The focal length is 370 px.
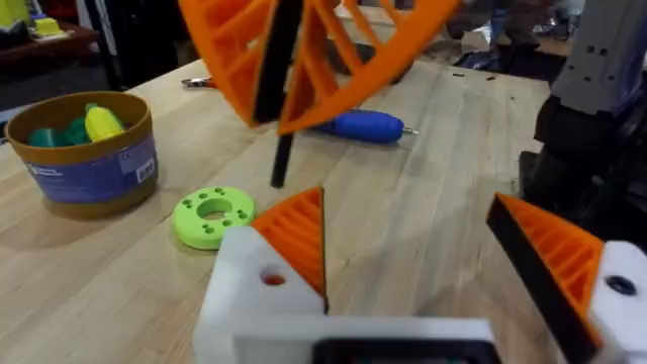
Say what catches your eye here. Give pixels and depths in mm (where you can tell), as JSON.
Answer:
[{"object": "holder", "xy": [91, 167], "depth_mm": 367}, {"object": "thin black screw", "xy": [280, 152]}]

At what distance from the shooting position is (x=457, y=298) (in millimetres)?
347

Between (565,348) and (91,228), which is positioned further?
(91,228)

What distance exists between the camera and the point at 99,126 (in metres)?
0.402

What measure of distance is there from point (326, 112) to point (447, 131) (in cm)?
55.8

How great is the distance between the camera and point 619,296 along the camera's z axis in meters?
0.133

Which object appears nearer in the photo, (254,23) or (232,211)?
(254,23)

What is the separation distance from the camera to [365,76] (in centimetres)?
10.5

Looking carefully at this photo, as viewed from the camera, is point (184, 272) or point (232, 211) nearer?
point (184, 272)

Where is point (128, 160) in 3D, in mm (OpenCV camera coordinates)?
(-203, -27, 390)

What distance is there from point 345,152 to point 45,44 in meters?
1.291

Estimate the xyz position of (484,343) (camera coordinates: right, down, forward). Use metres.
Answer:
(0.037, 0.036, 0.084)

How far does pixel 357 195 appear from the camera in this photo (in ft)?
1.534

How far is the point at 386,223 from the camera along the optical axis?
16.83 inches

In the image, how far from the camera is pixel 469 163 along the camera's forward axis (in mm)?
545

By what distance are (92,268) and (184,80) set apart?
48.3 cm

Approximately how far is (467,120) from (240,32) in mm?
619

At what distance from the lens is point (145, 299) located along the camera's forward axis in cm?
33.1
